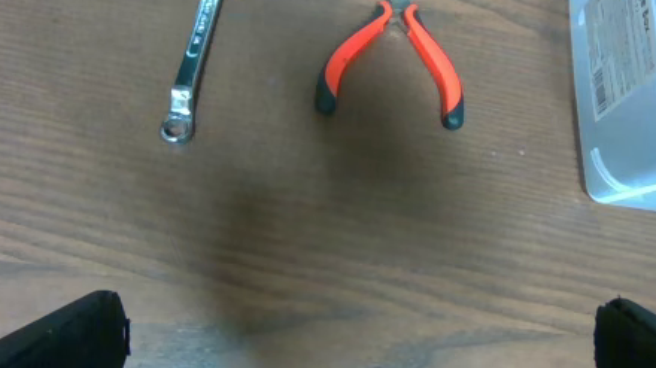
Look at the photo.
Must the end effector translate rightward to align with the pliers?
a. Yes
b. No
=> a.
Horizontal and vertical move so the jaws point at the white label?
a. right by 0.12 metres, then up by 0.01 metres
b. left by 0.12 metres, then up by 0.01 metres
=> a.
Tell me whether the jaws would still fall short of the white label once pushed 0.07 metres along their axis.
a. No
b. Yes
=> b.
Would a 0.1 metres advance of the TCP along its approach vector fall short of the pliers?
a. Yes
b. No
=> a.
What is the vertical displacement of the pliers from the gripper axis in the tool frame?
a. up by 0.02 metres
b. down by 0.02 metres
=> a.
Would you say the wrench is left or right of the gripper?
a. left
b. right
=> a.
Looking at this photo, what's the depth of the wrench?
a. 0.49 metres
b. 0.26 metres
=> b.
